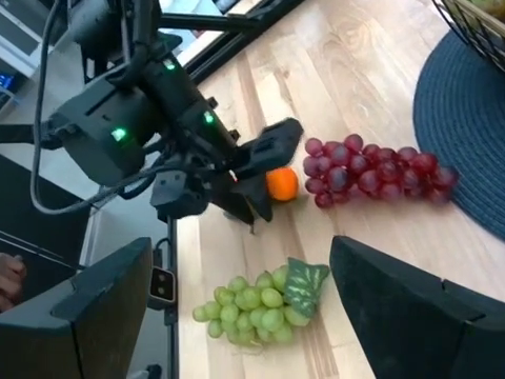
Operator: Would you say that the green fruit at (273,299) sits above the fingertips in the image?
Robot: no
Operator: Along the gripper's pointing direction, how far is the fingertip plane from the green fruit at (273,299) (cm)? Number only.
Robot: 15.3
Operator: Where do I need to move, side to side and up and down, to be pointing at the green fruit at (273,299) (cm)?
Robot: right 4.7, down 14.0
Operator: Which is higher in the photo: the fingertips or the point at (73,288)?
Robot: the fingertips
